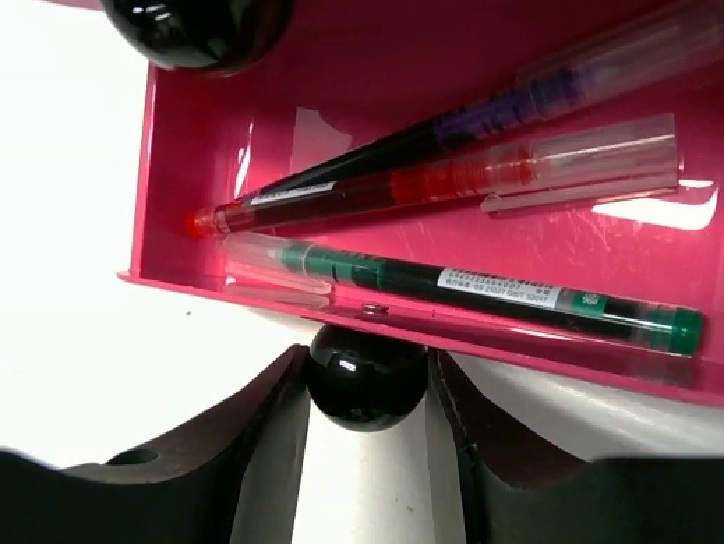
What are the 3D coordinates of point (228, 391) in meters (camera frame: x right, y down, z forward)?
(-0.053, 0.048, 0.219)

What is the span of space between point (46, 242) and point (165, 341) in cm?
11.9

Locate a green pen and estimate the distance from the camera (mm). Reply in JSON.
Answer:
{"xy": [504, 293], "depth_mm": 126}

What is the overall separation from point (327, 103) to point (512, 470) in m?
0.139

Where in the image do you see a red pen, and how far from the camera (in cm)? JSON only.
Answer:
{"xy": [434, 182], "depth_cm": 14.0}

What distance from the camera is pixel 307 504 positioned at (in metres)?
0.193

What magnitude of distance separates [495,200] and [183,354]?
157 millimetres

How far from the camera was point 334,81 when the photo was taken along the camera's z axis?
0.577ft

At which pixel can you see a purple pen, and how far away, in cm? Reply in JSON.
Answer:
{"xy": [504, 103], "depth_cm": 13.1}

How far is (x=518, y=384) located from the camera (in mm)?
150

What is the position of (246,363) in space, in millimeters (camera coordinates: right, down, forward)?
(-45, 36, 214)

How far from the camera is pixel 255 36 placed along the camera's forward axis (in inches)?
3.49

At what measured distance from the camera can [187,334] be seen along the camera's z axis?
236mm

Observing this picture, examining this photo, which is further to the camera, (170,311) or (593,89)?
(170,311)

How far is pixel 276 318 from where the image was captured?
0.205 m

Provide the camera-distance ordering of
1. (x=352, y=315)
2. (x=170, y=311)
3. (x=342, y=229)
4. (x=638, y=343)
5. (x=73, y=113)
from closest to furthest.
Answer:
(x=638, y=343), (x=352, y=315), (x=342, y=229), (x=170, y=311), (x=73, y=113)

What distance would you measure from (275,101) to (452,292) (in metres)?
0.097

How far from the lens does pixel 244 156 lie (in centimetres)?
19.6

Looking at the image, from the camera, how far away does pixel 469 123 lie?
5.37 inches

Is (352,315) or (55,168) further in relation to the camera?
(55,168)
